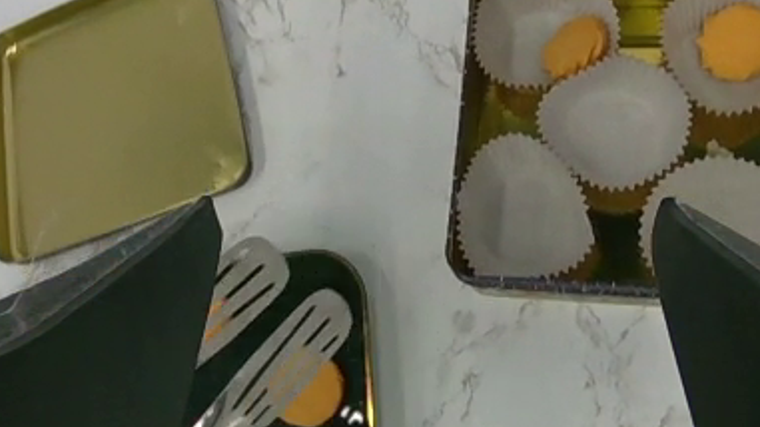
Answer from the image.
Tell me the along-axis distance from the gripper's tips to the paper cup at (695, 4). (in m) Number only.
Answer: 0.231
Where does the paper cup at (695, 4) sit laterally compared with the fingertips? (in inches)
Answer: 5.4 right
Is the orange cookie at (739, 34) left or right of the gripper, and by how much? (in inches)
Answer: 6.2 right
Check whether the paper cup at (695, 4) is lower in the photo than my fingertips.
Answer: no
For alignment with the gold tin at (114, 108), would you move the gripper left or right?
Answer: left
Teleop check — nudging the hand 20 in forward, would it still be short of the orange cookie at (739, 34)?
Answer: no
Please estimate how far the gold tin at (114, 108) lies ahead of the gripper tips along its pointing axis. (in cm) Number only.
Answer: 26.0
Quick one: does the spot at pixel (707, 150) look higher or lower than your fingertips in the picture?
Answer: higher
